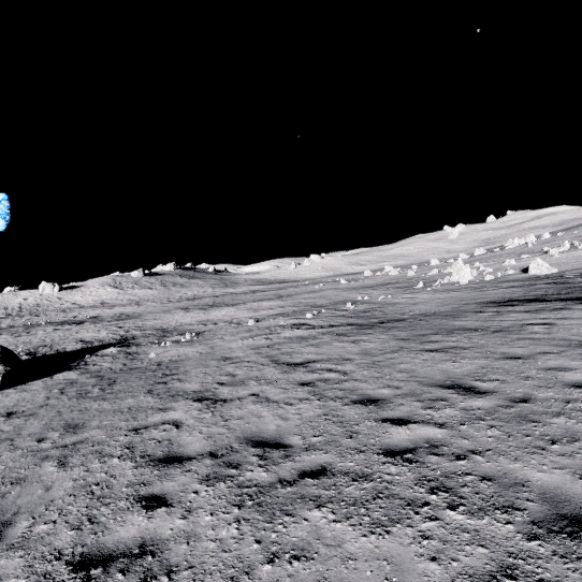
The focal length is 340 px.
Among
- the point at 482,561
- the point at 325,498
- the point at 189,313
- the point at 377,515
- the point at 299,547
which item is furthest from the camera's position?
the point at 189,313

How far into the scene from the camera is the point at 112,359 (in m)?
18.4

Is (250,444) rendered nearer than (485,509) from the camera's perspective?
No

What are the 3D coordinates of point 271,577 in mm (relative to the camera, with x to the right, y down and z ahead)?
(-194, 2819, 3223)

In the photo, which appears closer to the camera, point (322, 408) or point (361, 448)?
point (361, 448)

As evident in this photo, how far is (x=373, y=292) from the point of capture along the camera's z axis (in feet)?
102

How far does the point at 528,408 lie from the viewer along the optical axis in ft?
18.7

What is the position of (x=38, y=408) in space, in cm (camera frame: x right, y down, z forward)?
(-824, 388, 1122)

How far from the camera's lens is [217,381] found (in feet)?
34.8

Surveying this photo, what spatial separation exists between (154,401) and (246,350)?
5.33 metres

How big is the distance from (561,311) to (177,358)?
1599 cm

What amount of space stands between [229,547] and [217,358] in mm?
10857

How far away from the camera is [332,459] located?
5.13m

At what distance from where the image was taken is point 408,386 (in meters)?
7.62

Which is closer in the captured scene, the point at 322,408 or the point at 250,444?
the point at 250,444

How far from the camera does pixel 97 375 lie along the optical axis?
15.2 m

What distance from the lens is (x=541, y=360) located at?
26.0ft

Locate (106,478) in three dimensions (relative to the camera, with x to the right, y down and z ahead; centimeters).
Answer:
(-311, 319, 573)

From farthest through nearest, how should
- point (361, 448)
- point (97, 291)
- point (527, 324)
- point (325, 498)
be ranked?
point (97, 291), point (527, 324), point (361, 448), point (325, 498)

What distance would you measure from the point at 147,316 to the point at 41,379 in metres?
22.8

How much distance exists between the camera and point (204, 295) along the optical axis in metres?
59.1

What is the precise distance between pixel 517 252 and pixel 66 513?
49966 mm

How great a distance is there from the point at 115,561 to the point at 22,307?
245 ft
